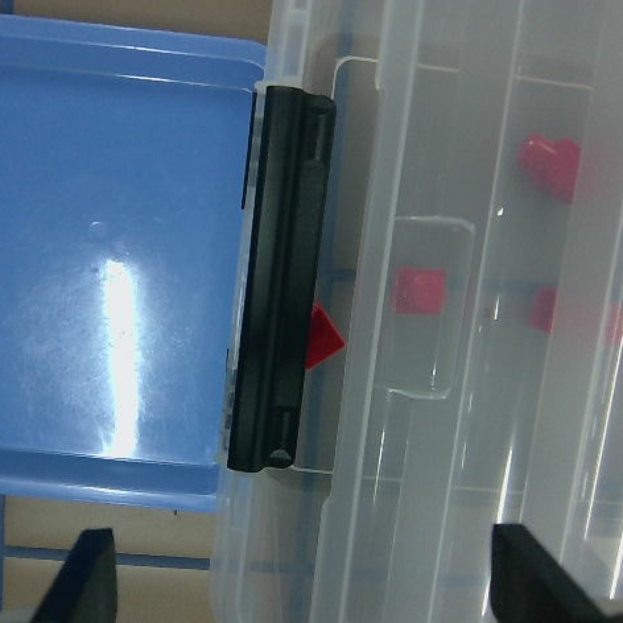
Relative to the gripper, the tiny bright red plastic block at x=549, y=164 is on the right.
